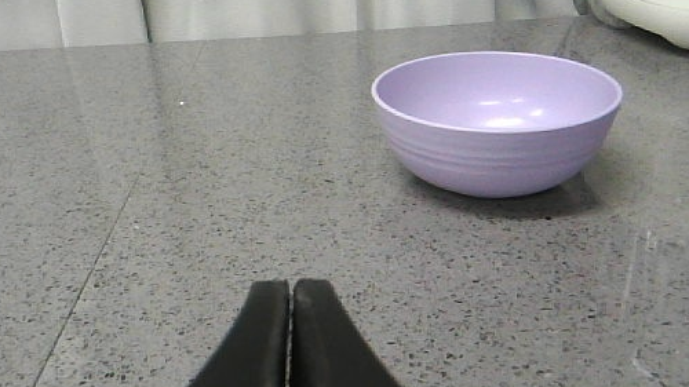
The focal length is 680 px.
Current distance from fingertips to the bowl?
Roughly 25.3 centimetres.
